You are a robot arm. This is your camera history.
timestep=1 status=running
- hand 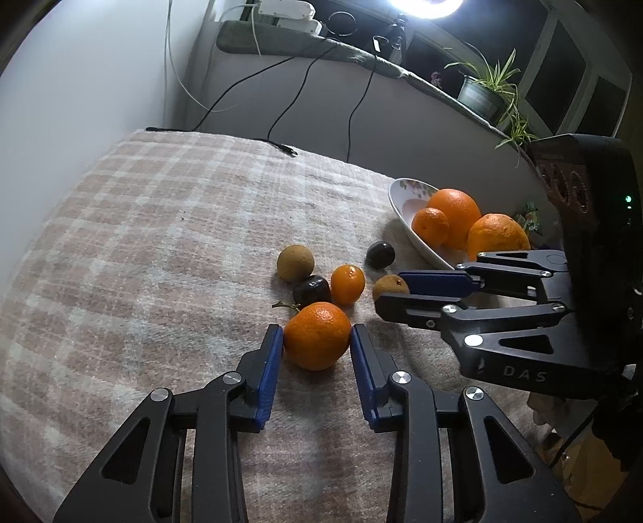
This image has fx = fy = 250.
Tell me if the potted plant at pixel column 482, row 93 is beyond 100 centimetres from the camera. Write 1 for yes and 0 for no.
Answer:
0
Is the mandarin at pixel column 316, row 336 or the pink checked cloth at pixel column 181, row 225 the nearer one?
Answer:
The mandarin
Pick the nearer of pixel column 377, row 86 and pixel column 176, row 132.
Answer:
Pixel column 176, row 132
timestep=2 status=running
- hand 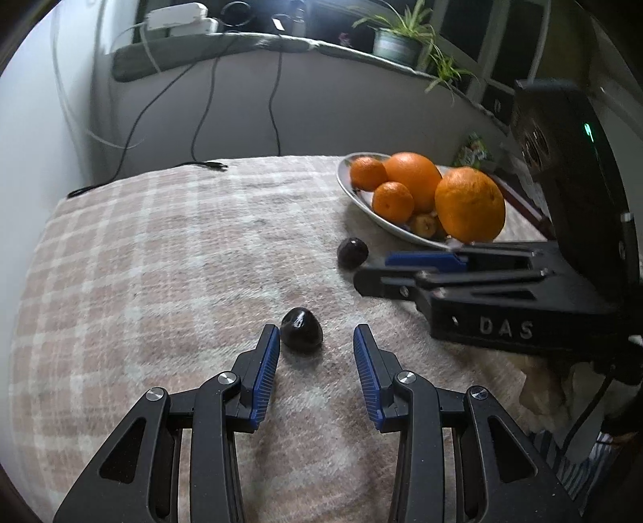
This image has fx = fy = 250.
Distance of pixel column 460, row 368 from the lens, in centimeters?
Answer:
14.5 centimetres
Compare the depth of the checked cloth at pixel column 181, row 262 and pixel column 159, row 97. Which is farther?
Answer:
Pixel column 159, row 97
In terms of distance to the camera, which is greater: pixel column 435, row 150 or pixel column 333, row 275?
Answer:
Pixel column 435, row 150
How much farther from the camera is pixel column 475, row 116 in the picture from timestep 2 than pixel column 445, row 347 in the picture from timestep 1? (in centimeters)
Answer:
53.2 centimetres
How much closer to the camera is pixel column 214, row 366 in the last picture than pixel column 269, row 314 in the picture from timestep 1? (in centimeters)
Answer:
2.5 centimetres
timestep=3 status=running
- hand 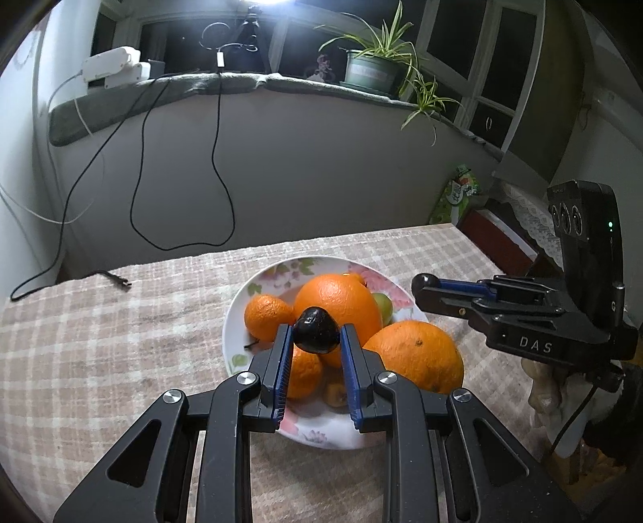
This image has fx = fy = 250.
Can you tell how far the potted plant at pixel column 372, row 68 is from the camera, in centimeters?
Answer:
45.6 centimetres
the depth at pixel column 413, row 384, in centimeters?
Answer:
7.2 centimetres
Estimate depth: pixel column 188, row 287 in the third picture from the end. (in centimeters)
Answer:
13.8 centimetres
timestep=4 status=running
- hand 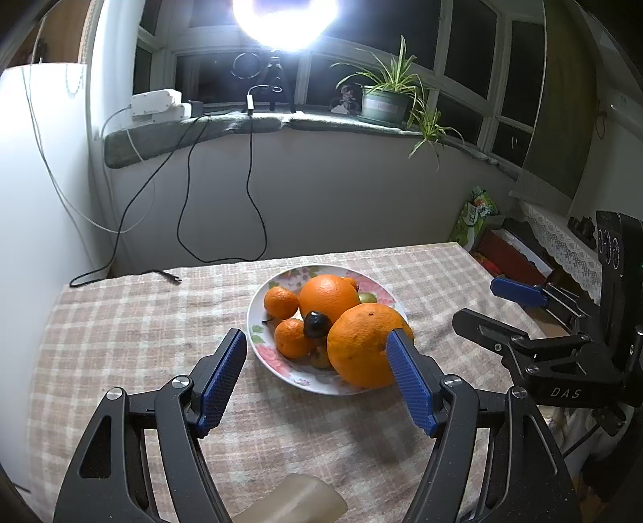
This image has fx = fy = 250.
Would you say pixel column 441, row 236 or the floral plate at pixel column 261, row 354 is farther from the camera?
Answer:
Pixel column 441, row 236
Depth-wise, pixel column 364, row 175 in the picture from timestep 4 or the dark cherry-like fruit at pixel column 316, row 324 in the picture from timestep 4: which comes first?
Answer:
The dark cherry-like fruit at pixel column 316, row 324 in the picture from timestep 4
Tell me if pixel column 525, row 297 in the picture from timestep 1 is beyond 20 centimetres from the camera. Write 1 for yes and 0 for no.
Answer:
0
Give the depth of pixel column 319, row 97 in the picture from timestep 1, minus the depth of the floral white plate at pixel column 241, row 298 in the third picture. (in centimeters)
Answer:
27.2 centimetres
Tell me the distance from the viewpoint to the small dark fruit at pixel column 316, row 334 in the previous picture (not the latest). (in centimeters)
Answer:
11.7 centimetres
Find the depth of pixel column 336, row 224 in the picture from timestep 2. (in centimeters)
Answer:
22.9 centimetres
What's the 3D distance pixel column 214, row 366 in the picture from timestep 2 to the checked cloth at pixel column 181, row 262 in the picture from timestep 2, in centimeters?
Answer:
8.6 centimetres
